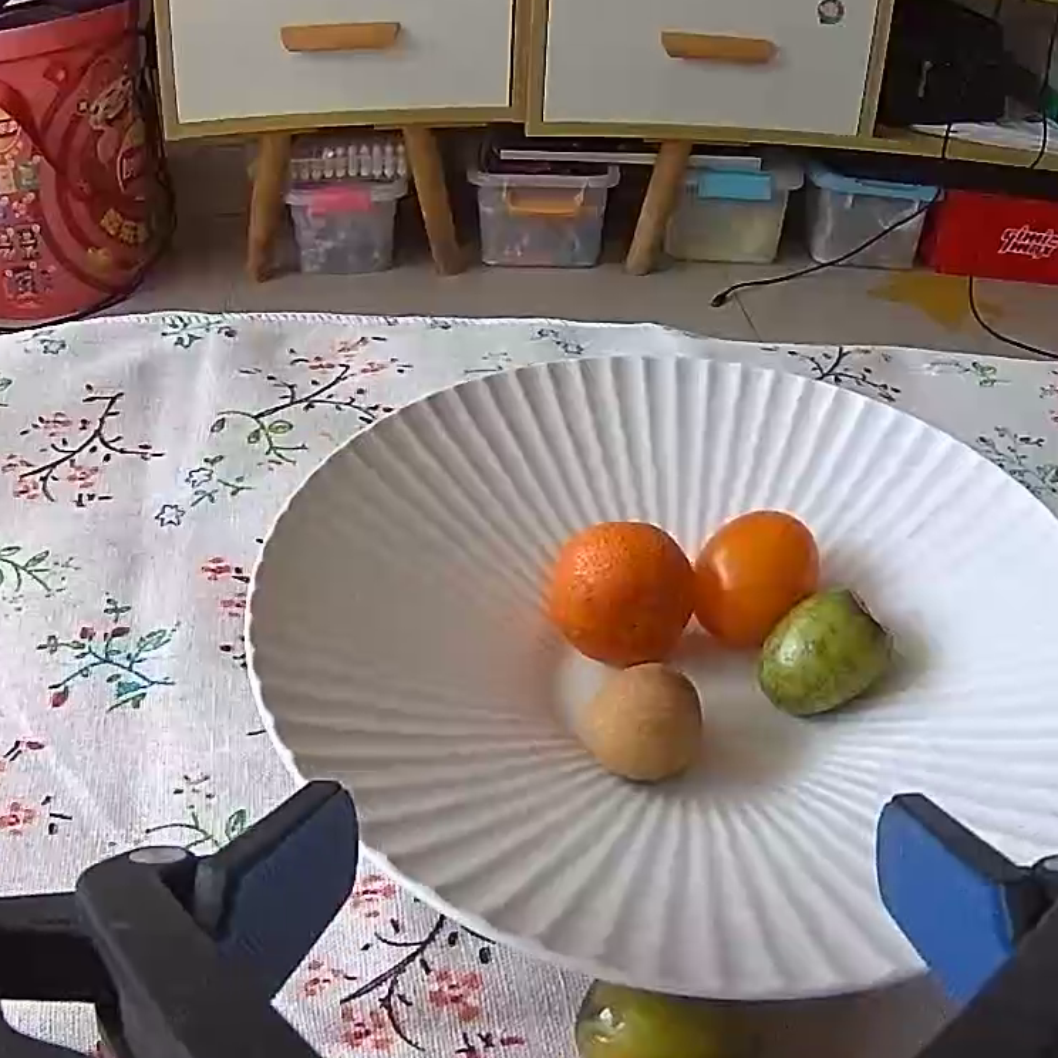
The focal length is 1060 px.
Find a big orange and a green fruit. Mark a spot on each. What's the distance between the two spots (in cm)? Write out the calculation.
Big orange: pixel (622, 586), depth ≈ 25.5 cm
Green fruit: pixel (828, 652), depth ≈ 25.1 cm
Offset in the image plane ≈ 5.2 cm
Depth offset = 25.5 - 25.1 = 0.4 cm
Distance = sqrt(offset in the image plane^2 + depth offset^2) = sqrt(5.2^2 + 0.4^2) = 5.2 cm
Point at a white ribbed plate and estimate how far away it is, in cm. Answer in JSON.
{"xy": [417, 677], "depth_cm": 24.2}
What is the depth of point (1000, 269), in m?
1.305
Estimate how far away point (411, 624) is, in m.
0.253
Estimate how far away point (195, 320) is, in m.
0.385
